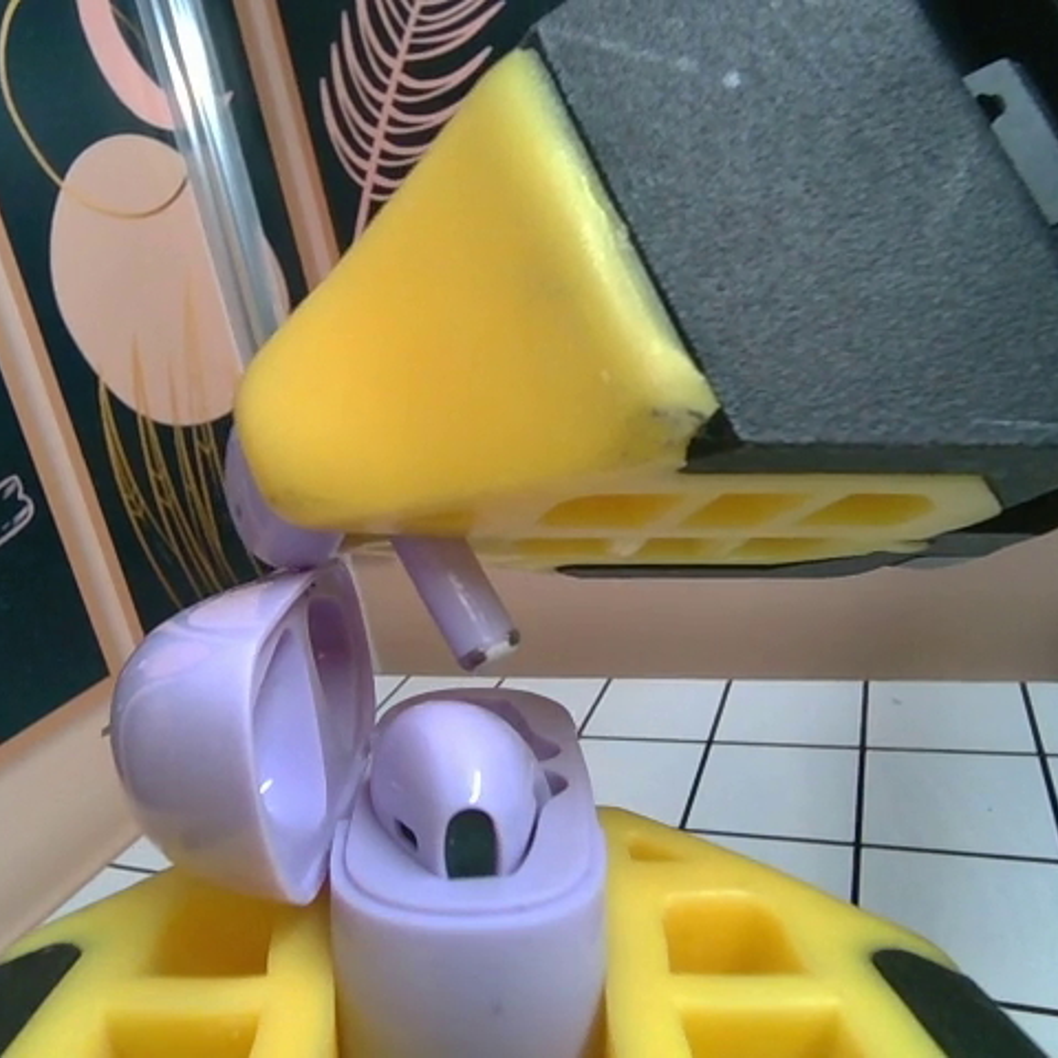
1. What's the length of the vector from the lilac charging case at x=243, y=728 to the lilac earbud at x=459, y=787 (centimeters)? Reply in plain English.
The real-world distance between the lilac charging case at x=243, y=728 and the lilac earbud at x=459, y=787 is approximately 1.6 centimeters.
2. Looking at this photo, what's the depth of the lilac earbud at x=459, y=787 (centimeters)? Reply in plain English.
Measured from the camera, the lilac earbud at x=459, y=787 is 6.2 centimeters away.
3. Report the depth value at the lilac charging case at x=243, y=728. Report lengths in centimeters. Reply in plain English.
Relative to the camera, the lilac charging case at x=243, y=728 sits at a depth of 6.3 centimeters.
